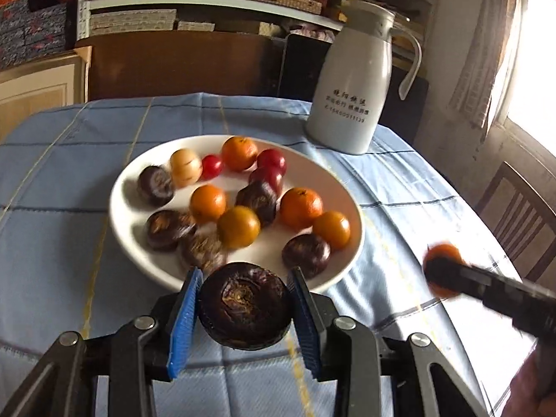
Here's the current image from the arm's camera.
If the orange at x=300, y=204 were picked up and set down at the white plate at x=127, y=216, it would have traveled across the image to the left.
In the photo, the white plate at x=127, y=216 appears, relative to the white jug, more to the left.
With the white plate at x=127, y=216 as reference, camera depth of the white jug: farther.
